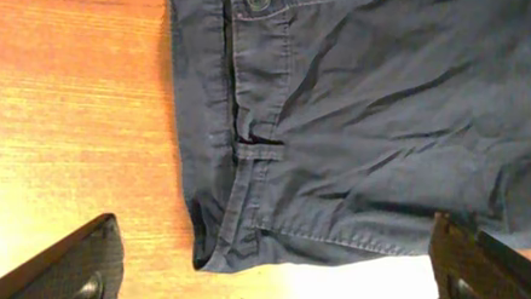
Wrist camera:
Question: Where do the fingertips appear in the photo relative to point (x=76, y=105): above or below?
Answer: below

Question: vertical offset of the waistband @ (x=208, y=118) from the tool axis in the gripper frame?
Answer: down: 6.8 cm

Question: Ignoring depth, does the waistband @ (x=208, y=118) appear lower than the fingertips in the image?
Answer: no

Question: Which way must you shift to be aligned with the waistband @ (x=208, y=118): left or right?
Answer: left

